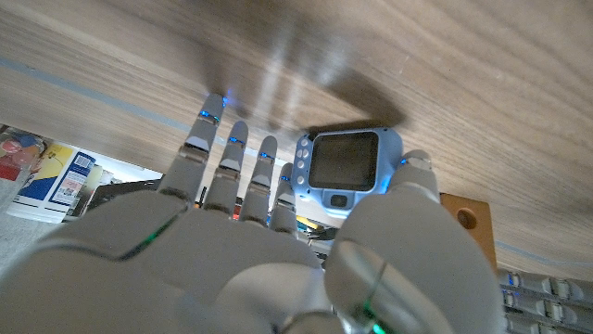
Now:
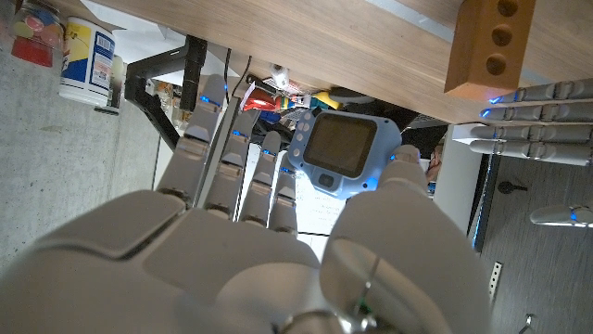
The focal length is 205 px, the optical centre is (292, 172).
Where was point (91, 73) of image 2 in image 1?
[55, 191]
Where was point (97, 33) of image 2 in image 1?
[79, 153]
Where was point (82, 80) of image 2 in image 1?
[41, 198]
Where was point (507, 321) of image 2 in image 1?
out of view
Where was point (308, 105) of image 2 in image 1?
hidden
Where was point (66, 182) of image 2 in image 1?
out of view
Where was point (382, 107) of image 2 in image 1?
hidden
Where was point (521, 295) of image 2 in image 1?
out of view
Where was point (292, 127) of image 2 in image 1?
hidden
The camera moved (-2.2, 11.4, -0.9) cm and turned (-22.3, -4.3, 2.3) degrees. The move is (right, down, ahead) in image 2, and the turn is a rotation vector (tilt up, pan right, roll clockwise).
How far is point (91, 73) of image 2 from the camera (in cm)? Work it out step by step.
Match in image 1: (55, 191)
Lens distortion: small, but non-square pixels can throw off triangulation
Estimated depth ≈ 60.8 cm
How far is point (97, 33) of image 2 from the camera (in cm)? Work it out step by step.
Match in image 1: (79, 153)
Lens distortion: small, but non-square pixels can throw off triangulation
Estimated depth ≈ 61.2 cm
